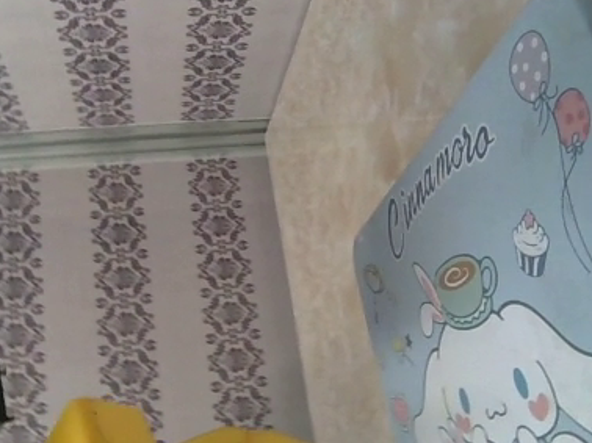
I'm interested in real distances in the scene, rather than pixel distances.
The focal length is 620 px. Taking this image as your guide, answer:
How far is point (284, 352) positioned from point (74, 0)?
1.559ft

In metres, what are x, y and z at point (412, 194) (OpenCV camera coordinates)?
(0.041, -0.009, 0.225)

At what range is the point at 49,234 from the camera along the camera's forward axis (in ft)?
2.537

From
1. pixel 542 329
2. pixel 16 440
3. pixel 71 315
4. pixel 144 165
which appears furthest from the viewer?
pixel 144 165

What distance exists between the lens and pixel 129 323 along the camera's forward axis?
2.487 feet

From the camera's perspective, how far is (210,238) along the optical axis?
32.20 inches

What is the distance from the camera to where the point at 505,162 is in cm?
16.8

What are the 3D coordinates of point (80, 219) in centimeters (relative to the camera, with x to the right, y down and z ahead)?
(-28.3, -0.2, 78.9)

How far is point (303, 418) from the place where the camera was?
0.758 metres

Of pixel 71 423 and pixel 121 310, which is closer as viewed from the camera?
pixel 71 423

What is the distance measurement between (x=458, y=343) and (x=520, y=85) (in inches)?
3.36

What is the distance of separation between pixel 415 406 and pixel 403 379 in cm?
1.3

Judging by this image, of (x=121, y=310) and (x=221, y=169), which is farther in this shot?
(x=221, y=169)

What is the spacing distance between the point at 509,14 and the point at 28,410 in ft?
2.170

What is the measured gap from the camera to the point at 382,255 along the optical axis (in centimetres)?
25.6

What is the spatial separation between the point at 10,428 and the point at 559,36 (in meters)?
0.726

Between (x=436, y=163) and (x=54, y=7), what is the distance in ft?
1.652

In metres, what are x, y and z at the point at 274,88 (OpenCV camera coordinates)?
(-0.028, -0.170, 0.789)

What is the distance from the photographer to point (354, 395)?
1.797 ft

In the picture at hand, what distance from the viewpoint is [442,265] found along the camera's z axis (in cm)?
20.7

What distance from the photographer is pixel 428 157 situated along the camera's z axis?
210 millimetres

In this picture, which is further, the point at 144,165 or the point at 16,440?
the point at 144,165

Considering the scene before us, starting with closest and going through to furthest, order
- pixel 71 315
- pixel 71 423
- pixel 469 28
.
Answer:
1. pixel 71 423
2. pixel 469 28
3. pixel 71 315
